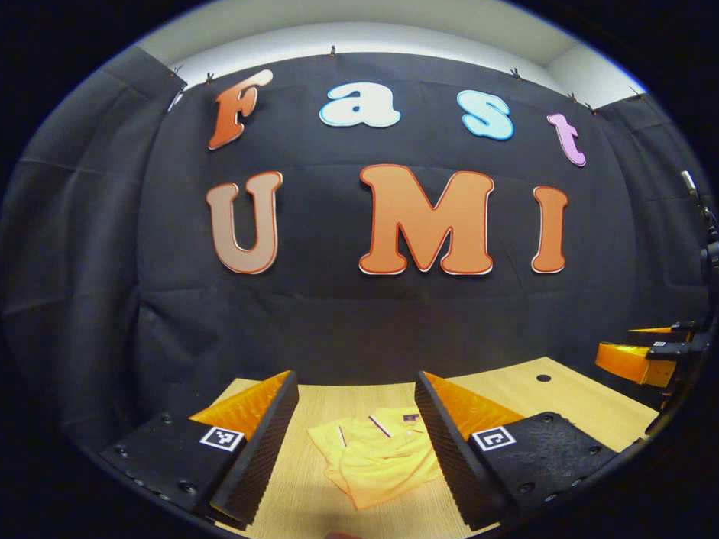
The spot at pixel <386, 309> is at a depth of 64 centimeters.
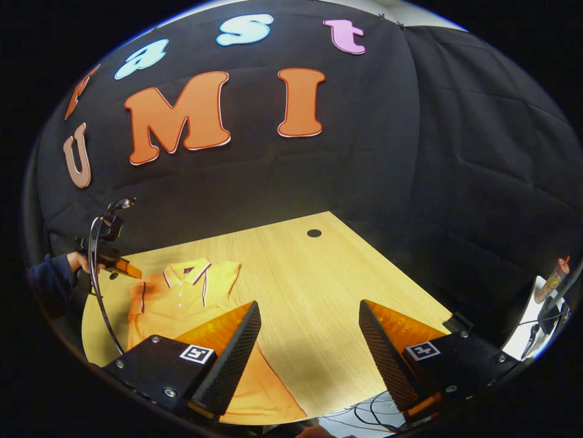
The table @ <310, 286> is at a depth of 47 centimeters.
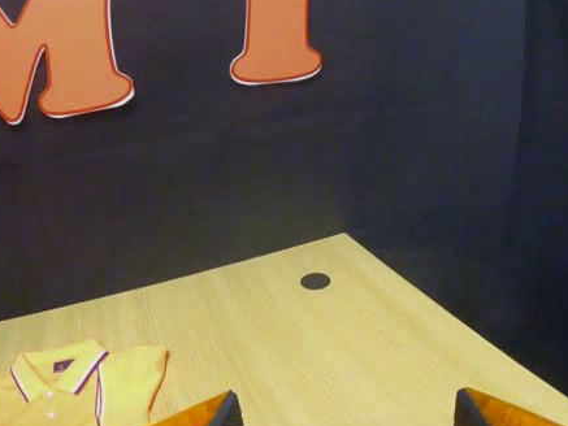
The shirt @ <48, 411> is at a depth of 45 centimeters.
